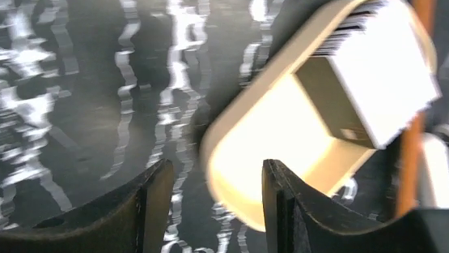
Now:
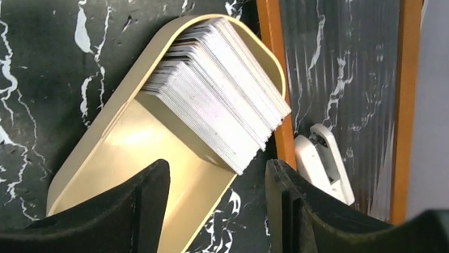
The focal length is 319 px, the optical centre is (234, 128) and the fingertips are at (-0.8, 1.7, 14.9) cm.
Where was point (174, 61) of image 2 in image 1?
[344, 30]
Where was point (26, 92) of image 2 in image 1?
[212, 47]
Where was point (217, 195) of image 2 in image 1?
[342, 173]
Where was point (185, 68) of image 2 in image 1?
[357, 35]
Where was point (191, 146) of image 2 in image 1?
[328, 120]
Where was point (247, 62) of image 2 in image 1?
[412, 40]
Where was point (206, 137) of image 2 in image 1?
[357, 107]
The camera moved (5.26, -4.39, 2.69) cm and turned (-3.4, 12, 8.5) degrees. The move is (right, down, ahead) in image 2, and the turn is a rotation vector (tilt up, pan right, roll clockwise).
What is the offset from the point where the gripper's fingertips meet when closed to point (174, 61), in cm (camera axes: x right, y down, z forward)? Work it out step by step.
Match in image 1: (344, 30)
Lens distortion: small
With the camera's turn undone = (344, 30) rotated by (3.4, -12, -8.5) degrees = (259, 4)
Shift in x = 259 - 174 = 85 px
Pixels from centre = 259 - 234 = 25 px
Depth = (focal length × move right - pixels from centre × move ahead) / shift = (319 × 5.26 - 25 × 2.69) / 85 = (1677.94 - 67.25) / 85 = 1610.69 / 85 = 18.9 cm
Right of the camera = (x - centre x) × depth / focal length = (174 - 234) × 18.9 / 319 = -3.6 cm
Down from the camera = (y - centre y) × depth / focal length = (61 - 128) × 18.9 / 319 = -4.0 cm
Offset = (right, down, depth) - fingertips = (-3.6, -4.0, 18.9) - (-0.8, 1.7, 14.9) = (-2.8, -5.7, 4.0) cm
Between the fingers? no
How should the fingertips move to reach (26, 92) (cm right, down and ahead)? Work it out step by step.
Match in image 1: (212, 47)
Lens distortion: small
With the camera's turn undone = (212, 47) rotated by (3.4, -12, -8.5) degrees = (128, 32)
Shift in x = 128 - 26 = 102 px
Pixels from centre = 128 - 234 = -106 px
Depth = (focal length × move right - pixels from centre × move ahead) / shift = (319 × 5.26 - (-106) × 2.69) / 102 = (1677.94 - (-285.14)) / 102 = 1963.08 / 102 = 19.2 cm
Right of the camera ≈ -12.7 cm
Down from the camera ≈ -2.2 cm
Offset = (right, down, depth) - fingertips = (-12.7, -2.2, 19.2) - (-0.8, 1.7, 14.9) = (-11.9, -3.9, 4.3) cm
Between the fingers? no
